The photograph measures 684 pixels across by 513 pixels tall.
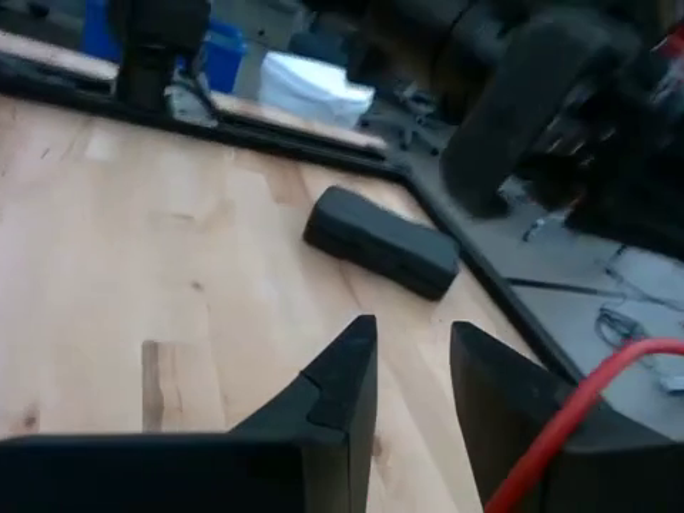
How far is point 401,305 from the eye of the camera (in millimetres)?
439

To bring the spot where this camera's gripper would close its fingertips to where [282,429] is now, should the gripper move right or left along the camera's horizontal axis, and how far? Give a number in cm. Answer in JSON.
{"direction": "left", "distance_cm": 2.5}

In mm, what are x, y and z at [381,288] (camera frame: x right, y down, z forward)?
(39, 31, 452)

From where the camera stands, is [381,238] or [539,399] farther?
[381,238]

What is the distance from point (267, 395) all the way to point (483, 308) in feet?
0.930

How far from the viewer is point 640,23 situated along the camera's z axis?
0.524 feet

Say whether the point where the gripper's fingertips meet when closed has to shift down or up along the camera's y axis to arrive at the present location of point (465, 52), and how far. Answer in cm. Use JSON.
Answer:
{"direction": "up", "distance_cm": 10.4}

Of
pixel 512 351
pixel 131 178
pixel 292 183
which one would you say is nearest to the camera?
pixel 512 351

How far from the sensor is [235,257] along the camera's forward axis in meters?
0.407

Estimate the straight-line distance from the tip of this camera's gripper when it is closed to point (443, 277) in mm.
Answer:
355

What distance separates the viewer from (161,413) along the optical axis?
0.868 ft

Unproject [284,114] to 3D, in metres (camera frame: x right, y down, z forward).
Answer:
(-0.089, -0.221, 0.727)

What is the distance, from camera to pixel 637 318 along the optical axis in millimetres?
2601

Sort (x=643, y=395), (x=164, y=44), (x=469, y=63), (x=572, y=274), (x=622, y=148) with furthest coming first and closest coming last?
(x=572, y=274) → (x=643, y=395) → (x=164, y=44) → (x=469, y=63) → (x=622, y=148)

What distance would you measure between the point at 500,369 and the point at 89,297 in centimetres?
30.5

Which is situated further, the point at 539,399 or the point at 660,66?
the point at 660,66

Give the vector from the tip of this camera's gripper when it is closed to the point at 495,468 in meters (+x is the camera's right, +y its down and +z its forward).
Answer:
(0.008, 0.017, -0.032)

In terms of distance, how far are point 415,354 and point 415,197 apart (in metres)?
0.334

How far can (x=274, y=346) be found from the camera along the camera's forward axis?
0.337 metres

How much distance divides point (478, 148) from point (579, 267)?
321.1cm

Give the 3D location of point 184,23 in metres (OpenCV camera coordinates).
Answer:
(-0.160, -0.239, 0.482)

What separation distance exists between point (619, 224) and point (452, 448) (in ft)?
0.706

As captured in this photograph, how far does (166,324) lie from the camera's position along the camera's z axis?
318 mm

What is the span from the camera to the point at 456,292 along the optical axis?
500 mm

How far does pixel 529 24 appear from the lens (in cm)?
11.0

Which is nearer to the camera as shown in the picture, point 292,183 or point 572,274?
point 292,183

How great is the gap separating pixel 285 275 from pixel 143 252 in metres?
0.115
